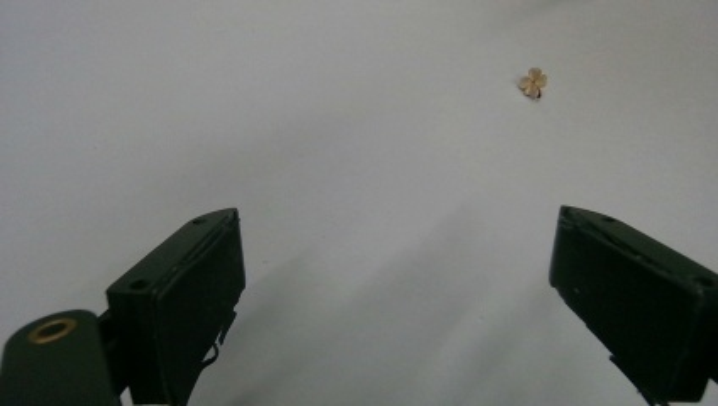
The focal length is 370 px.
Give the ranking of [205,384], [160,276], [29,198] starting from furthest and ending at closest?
[29,198]
[205,384]
[160,276]

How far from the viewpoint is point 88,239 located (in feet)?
0.411

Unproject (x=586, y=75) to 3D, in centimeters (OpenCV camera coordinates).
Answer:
(12.0, -6.8, 19.2)

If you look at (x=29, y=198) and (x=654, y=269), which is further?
(x=29, y=198)

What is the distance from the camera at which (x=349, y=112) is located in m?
0.165

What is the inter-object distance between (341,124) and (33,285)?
12.2 cm

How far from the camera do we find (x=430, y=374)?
111mm

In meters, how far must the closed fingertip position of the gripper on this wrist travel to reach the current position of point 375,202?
0.029

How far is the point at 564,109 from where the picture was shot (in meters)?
0.177

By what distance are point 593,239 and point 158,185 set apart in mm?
140

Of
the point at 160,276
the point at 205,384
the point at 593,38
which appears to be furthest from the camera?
the point at 593,38

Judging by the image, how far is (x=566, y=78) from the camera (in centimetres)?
18.9

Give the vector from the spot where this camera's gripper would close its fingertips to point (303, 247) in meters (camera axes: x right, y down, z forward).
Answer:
(-0.029, 0.008, 0.016)

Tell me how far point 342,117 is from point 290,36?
0.208 ft

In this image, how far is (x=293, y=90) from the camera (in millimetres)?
170

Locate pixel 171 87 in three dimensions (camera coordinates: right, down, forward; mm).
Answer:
(-85, -53, 165)

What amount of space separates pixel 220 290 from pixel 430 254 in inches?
2.98

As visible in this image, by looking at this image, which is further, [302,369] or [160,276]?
[302,369]

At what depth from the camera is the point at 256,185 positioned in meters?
0.142

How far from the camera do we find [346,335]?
0.115 metres

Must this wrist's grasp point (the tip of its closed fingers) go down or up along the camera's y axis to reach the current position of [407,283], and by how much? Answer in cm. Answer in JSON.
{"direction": "down", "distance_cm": 2.0}

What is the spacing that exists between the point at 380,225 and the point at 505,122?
82 mm

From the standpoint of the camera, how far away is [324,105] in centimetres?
16.6

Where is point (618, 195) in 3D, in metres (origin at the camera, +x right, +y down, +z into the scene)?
(0.108, -0.003, 0.152)

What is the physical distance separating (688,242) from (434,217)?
0.100m

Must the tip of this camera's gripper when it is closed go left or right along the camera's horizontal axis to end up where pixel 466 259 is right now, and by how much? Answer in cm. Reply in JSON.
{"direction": "right", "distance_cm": 2.9}

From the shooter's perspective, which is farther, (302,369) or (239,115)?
(239,115)
